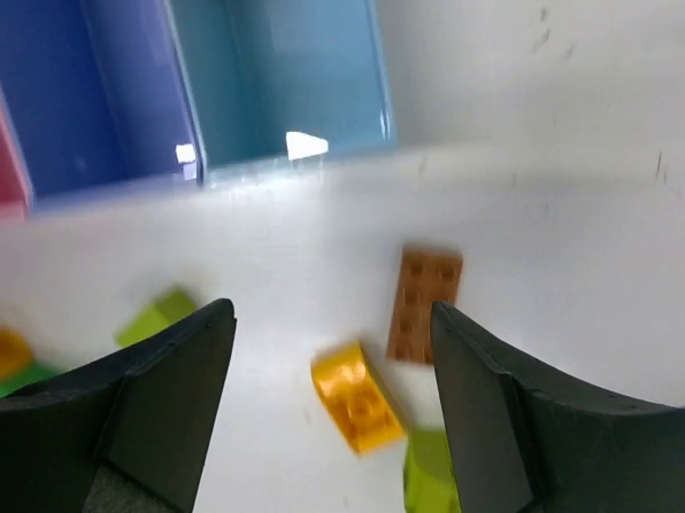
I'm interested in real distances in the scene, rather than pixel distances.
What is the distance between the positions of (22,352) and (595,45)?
14.17 inches

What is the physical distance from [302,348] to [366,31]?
171mm

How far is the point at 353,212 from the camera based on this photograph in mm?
240

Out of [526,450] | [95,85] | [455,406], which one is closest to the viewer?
[526,450]

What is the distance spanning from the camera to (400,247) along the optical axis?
0.241 meters

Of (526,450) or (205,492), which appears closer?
(526,450)

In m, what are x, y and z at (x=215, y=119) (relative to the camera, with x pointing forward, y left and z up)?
(0.180, 0.051, 0.055)

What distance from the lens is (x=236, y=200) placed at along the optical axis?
0.803 ft

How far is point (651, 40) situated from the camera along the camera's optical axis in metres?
0.207

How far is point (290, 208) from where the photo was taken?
0.797 ft

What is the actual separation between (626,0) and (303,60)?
15.4cm

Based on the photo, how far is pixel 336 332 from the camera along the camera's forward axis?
0.840 ft

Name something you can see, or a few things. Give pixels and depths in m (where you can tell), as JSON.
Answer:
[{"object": "yellow brick", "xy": [358, 399], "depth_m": 0.243}, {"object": "orange-brown plate", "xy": [426, 305]}]

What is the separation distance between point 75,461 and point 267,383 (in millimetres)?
208

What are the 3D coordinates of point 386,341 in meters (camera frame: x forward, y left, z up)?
(0.254, -0.025, -0.048)

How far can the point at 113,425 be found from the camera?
7.6cm

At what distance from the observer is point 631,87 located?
21.2cm

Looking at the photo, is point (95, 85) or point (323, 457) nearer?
point (95, 85)
